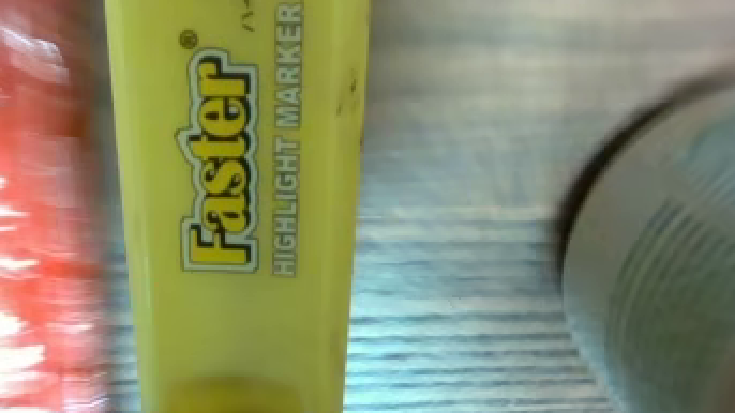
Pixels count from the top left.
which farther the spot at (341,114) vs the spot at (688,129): the spot at (688,129)
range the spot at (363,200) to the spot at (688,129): 2.0 inches
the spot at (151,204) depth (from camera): 2.7 inches
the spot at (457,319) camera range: 5.4 inches
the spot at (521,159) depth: 4.9 inches
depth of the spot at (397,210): 5.0 inches
